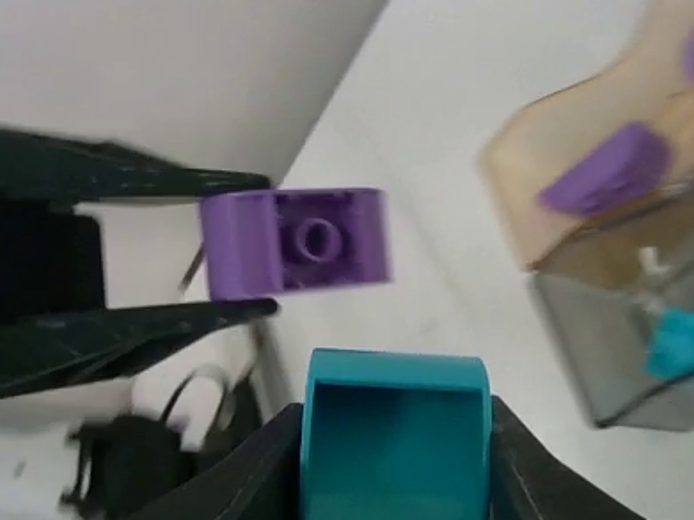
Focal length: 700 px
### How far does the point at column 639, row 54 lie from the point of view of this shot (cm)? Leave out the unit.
33.1

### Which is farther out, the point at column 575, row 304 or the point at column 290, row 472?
point at column 575, row 304

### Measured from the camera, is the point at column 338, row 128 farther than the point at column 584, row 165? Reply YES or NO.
YES

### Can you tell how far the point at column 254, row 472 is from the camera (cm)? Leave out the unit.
10.2

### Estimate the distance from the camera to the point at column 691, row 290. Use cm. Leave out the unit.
30.7

